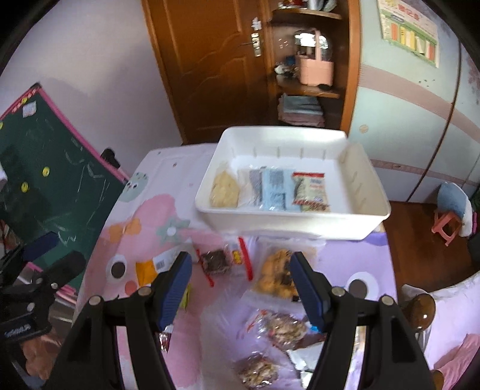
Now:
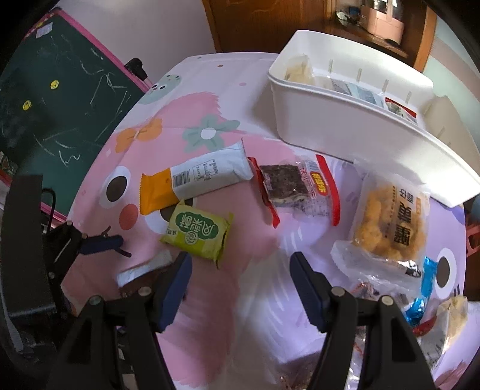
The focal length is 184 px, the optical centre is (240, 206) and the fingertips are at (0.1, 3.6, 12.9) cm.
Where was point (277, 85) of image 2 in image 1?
[200, 210]
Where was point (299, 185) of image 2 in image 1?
[224, 261]
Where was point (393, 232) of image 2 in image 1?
[281, 279]
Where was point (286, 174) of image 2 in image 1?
[216, 256]
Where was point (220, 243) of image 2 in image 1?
[185, 299]
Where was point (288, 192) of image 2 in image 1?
[217, 267]
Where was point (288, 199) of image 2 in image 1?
[218, 270]
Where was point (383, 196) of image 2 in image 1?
[274, 258]
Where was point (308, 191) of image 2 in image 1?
[229, 264]
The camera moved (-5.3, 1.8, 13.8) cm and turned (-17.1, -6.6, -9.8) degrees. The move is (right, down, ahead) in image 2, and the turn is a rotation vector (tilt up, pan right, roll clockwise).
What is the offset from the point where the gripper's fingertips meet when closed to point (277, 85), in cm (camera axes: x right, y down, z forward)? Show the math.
In image 1: (200, 210)
Lens distortion: too large to triangulate
Depth ≈ 12.6 cm
Right of the camera ≈ 3.1 cm
Down from the camera ≈ -10.1 cm
Offset = (right, down, depth) − fingertips = (3.1, -10.1, 12.6) − (0.1, 3.6, 12.9) = (3.0, -13.7, -0.3) cm
Would closing now pinch that exact spot? no
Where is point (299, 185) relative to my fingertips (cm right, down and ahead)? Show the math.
In image 1: (224, 261)
Lens distortion: small
Corrected for the turn = (224, 261) rotated by (17.1, 6.6, 9.8) degrees = (241, 203)
Shift in x = 241 − 299 = -58 px
Pixels from centre = 241 − 240 = 1 px
Depth = (focal length × move right − pixels from centre × move ahead) ÷ shift = (184 × (-5.3) − 1 × 13.8) ÷ (-58) = (-975.2 − 13.8) ÷ (-58) = -989 ÷ (-58) = 17.1 cm
Right of the camera ≈ 5.7 cm
Down from the camera ≈ -2.1 cm
Offset = (right, down, depth) − fingertips = (5.7, -2.1, 17.1) − (0.1, 3.6, 12.9) = (5.6, -5.7, 4.2) cm
Would closing now pinch that exact spot? no
